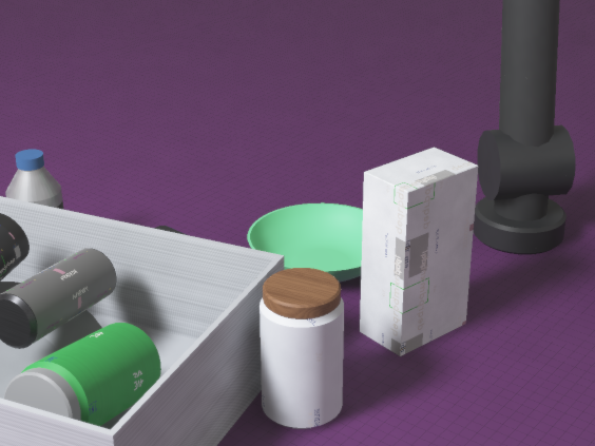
I'd like the distance from the camera to the jar at (302, 347). Give it in centimetres. Round it. Say it as you would aloud.
ninety-four centimetres
Tell me how far it is between the jar at (302, 347) and the can at (52, 297). Give it in centimetres. Round it. Say it as you would aloud.
twenty-three centimetres
Which is at less depth: the box at (417, 248) or the bowl at (313, 237)?
the box
Of pixel (230, 44) and pixel (429, 271), is the latter farther from the camera? Write 1 for yes and 0 for no.
0
how far away is pixel (357, 257) from the camera in this shot
Give it in centimetres. Round it. Say it as you would aloud.
one hundred twenty-seven centimetres
Tell me how far into the scene pixel (279, 384) sits, measured from the camera. Give it in centimetres. Round it. Say it as you would aloud.
ninety-seven centimetres
